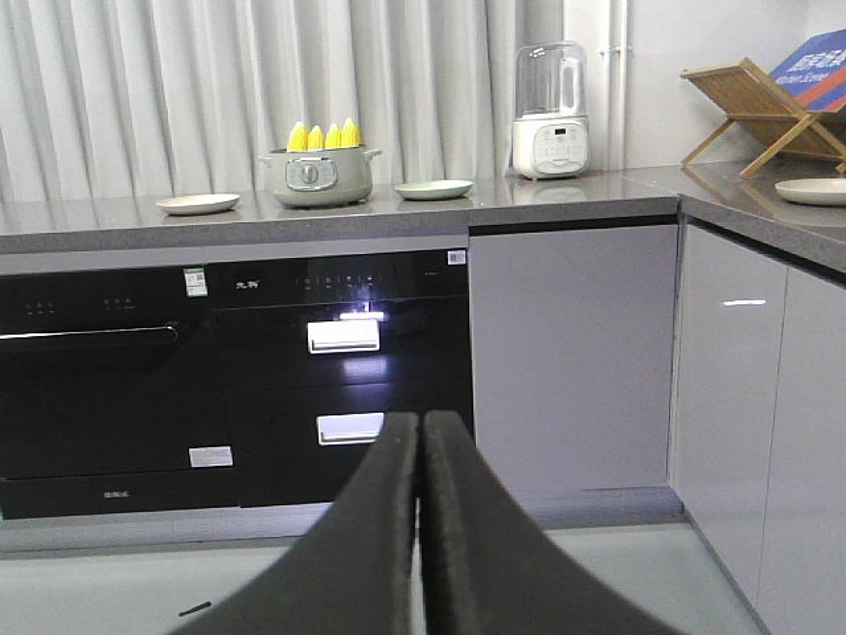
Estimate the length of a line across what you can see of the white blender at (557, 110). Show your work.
Actual span ≈ 21.4 cm
Opposite edges: (514, 110), (586, 110)
Span in pixels = 586 − 514 = 72 px
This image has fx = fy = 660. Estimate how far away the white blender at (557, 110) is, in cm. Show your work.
Distance from the camera = focal length × actual span / span in pixels = 660 × 21.4 / 72 = 196.2 cm
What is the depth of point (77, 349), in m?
1.522
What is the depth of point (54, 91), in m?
1.982
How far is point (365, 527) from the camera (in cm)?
8.0
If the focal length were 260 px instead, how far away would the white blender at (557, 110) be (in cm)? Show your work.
Distance from the camera = focal length × actual span / span in pixels = 260 × 21.4 / 72 = 77.3 cm
